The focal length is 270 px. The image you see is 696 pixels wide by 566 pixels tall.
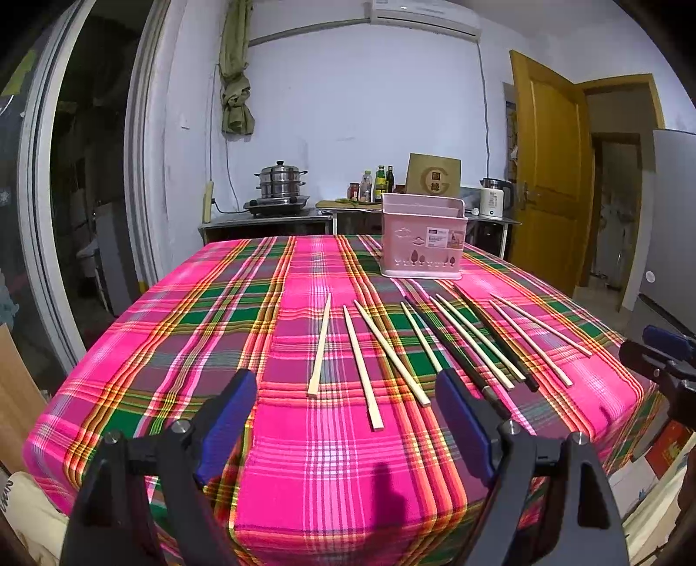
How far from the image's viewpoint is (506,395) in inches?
7.51

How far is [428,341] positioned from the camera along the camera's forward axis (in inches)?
10.77

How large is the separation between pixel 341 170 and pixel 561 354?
1.690m

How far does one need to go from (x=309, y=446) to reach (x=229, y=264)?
457 mm

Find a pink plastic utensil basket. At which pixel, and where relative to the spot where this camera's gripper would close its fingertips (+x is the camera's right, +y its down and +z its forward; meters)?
(423, 235), offset (0.130, -0.139, 0.290)

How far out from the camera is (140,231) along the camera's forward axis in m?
0.962

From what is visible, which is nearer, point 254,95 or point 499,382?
point 499,382

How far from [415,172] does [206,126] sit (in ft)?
3.914

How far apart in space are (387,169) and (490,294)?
1.490 meters

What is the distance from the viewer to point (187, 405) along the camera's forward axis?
18.0 cm

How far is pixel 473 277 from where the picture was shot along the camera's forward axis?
456mm

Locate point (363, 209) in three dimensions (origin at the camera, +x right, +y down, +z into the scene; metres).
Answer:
(0.092, -0.447, 1.280)

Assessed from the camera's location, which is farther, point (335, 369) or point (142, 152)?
point (142, 152)

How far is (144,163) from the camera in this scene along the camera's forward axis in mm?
830

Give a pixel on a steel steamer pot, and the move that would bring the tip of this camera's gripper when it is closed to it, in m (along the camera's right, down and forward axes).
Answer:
(281,179), offset (-0.351, -0.701, 1.225)

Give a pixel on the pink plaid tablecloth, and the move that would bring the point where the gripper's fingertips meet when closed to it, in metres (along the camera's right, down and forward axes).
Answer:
(305,436), offset (-0.027, 0.060, 0.036)

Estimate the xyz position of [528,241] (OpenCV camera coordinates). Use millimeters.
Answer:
(1196, -376, 1415)

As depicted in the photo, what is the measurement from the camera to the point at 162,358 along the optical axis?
0.232 metres

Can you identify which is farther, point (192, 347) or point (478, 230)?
point (478, 230)

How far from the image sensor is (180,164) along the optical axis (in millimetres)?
1005
